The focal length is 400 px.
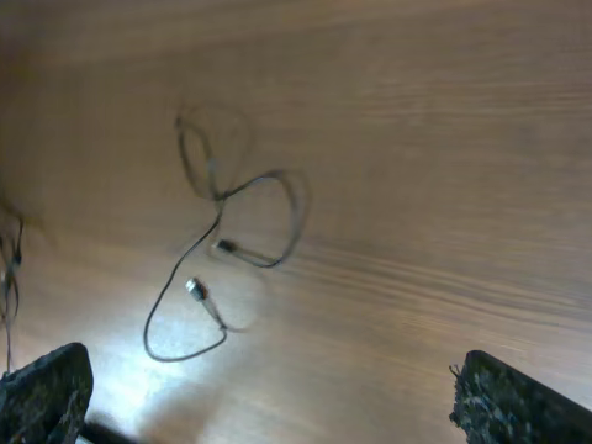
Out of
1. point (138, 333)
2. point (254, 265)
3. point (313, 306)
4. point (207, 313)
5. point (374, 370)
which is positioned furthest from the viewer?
point (138, 333)

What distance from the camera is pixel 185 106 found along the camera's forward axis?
1.687ft

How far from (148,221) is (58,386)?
1.652 ft

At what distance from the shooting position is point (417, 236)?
391 mm

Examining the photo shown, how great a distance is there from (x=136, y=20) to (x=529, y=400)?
62.8 cm

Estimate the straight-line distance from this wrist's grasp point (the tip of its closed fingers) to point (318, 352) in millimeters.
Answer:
370

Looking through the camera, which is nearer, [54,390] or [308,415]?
[54,390]

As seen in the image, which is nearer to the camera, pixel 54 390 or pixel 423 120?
pixel 54 390

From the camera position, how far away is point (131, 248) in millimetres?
575

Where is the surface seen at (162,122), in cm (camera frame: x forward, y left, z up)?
(53.4, 18.2, 13.5)

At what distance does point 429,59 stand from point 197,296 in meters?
0.384

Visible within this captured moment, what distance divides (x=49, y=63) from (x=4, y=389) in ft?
2.424

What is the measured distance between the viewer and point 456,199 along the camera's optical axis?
373 millimetres

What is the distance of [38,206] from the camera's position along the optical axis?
676mm

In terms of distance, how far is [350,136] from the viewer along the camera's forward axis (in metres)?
0.415

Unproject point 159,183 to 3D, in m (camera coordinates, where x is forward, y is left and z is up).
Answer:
(0.542, 0.187, 0.053)

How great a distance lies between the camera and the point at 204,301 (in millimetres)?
518

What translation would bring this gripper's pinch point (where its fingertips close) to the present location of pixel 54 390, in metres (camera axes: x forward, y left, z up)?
(-0.017, 0.044, 0.001)

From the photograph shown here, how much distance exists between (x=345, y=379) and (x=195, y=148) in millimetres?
330

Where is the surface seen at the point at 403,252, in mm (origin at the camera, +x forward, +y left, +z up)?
(398, -105, -30)

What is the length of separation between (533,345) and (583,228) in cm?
10.7

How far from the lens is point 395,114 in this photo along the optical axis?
394mm

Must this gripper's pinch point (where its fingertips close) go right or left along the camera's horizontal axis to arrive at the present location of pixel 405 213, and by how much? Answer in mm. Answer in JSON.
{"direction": "right", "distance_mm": 110}

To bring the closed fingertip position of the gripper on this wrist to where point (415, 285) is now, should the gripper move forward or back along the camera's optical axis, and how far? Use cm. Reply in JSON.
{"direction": "forward", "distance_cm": 30.0}

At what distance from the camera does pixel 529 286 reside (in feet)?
1.151

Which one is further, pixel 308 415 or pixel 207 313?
pixel 207 313

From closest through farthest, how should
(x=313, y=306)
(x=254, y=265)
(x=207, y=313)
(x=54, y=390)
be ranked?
(x=54, y=390) < (x=313, y=306) < (x=254, y=265) < (x=207, y=313)
